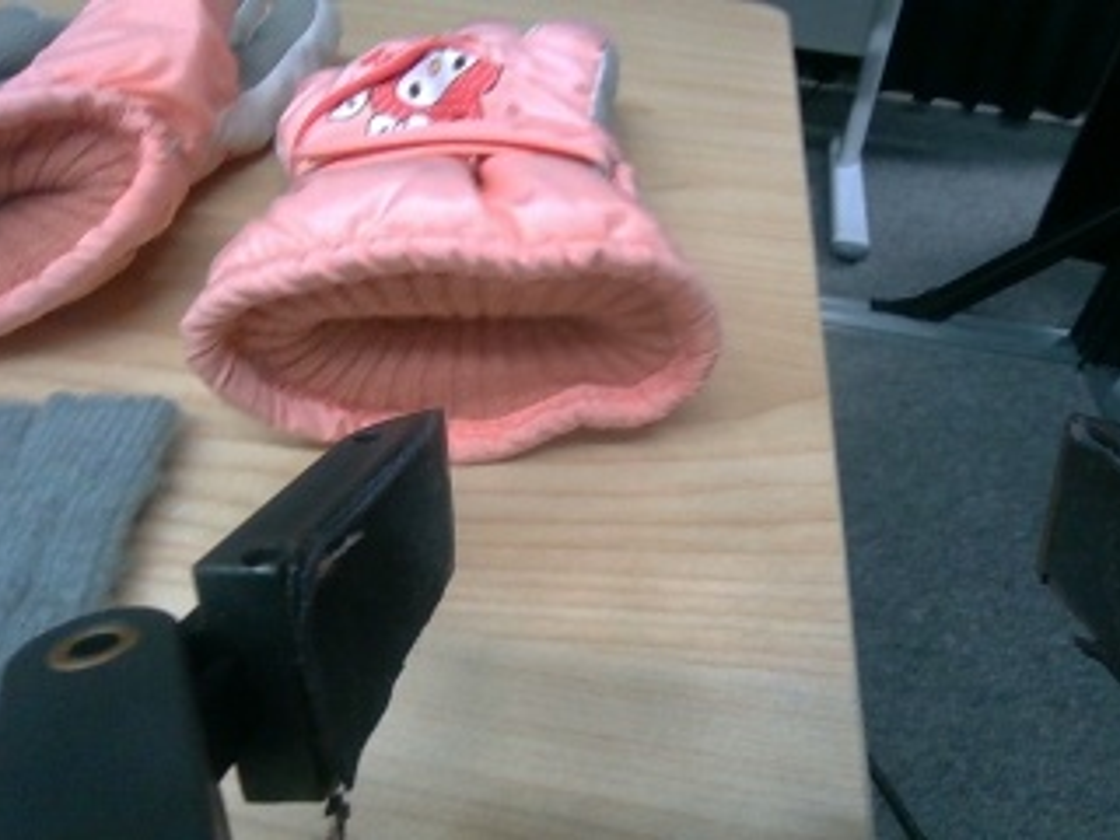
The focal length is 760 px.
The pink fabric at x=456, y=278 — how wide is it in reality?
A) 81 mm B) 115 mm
A) 81 mm
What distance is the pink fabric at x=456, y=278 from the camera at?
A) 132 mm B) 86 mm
A) 132 mm
